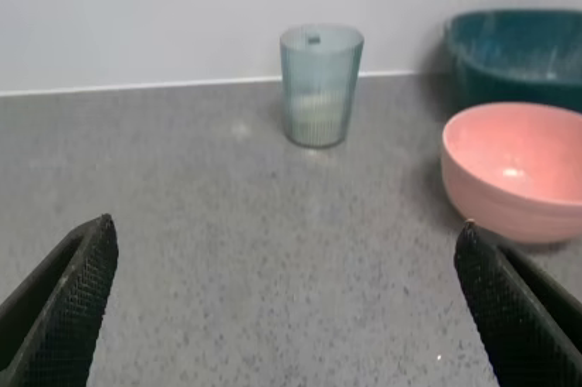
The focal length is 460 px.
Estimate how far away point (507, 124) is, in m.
0.415
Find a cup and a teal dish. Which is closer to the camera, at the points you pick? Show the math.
Cup: pixel (319, 85), depth ~ 45.3 cm
Teal dish: pixel (558, 60), depth ~ 56.6 cm
Depths: 45.3 < 56.6
Answer: cup
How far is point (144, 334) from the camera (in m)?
0.338
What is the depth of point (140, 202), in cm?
45.6
